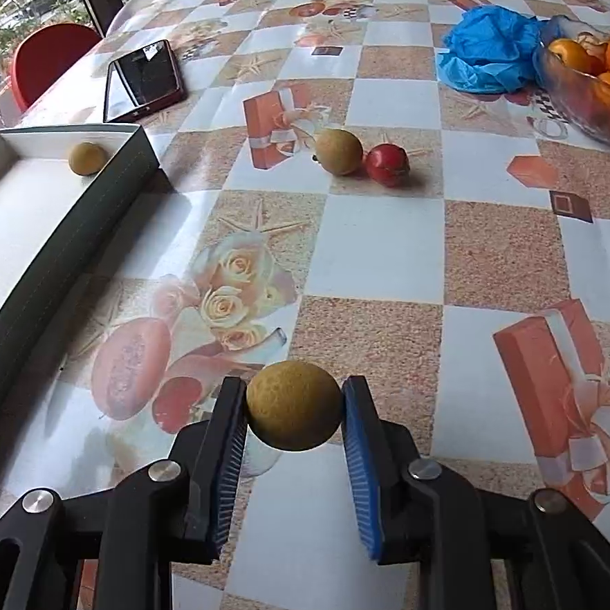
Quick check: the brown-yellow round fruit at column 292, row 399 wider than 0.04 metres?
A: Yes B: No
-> B: No
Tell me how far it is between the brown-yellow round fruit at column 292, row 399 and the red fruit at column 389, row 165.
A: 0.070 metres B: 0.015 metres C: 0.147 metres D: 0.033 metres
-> C: 0.147 metres
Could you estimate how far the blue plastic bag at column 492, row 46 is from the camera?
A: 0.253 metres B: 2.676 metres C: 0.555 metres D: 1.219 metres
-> A: 0.253 metres
